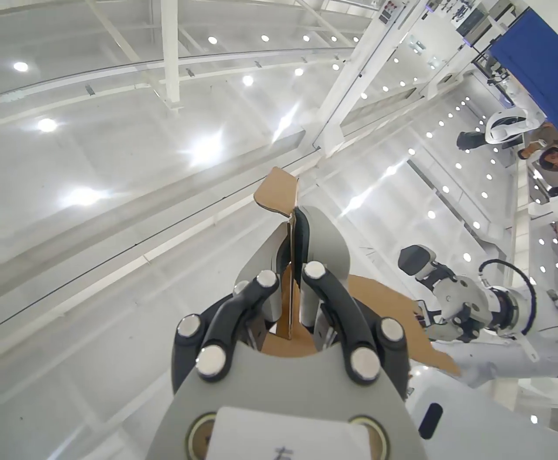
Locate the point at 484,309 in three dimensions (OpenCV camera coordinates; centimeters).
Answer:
(26.4, 12.1, 27.8)

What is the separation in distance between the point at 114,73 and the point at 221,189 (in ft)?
9.071

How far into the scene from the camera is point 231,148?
4.547 meters

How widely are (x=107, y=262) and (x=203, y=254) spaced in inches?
65.14

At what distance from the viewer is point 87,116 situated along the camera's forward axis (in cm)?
317.7

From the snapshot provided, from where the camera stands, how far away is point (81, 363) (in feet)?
10.551

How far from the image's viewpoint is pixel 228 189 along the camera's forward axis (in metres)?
4.534

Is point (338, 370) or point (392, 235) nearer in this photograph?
point (338, 370)

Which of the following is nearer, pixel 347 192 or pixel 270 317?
pixel 270 317

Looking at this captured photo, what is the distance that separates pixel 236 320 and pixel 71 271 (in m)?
4.866

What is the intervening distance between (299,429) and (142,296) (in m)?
4.862

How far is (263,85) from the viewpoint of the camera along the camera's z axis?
16.715 ft

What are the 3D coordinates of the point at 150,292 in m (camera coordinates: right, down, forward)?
(-2.674, 1.379, 3.814)

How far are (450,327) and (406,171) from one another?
6.914m

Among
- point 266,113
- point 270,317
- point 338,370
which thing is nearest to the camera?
point 338,370

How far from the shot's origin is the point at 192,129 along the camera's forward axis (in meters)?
4.156

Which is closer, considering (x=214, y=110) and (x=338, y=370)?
(x=338, y=370)

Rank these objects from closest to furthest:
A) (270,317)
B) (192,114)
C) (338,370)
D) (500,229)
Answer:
(338,370)
(270,317)
(192,114)
(500,229)

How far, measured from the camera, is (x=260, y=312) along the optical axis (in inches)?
3.22

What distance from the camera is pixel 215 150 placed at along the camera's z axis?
4367 millimetres

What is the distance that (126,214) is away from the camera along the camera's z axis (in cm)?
361.8

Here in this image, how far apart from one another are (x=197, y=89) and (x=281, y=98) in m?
2.054

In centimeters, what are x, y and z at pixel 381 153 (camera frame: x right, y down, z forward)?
(275.0, -202.4, 630.8)
